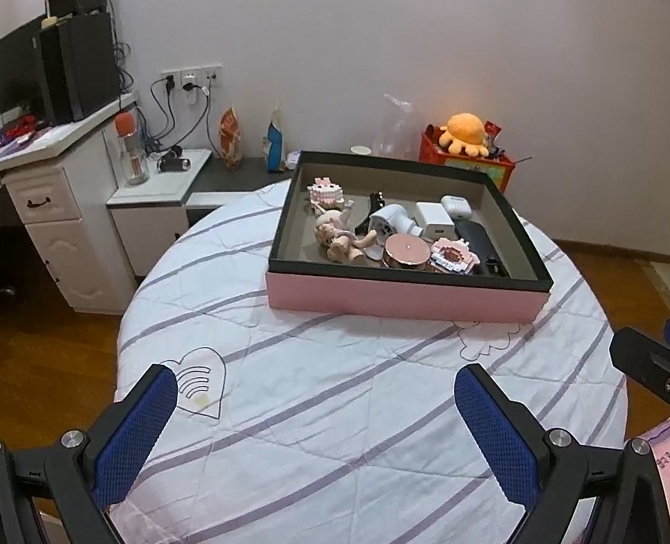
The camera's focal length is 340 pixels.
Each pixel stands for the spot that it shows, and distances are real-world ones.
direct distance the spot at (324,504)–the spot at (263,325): 17cm
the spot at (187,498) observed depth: 18cm
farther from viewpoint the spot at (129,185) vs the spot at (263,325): the spot at (129,185)
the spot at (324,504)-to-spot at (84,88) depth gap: 55cm
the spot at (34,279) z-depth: 121cm
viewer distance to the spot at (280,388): 25cm
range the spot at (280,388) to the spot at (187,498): 12cm
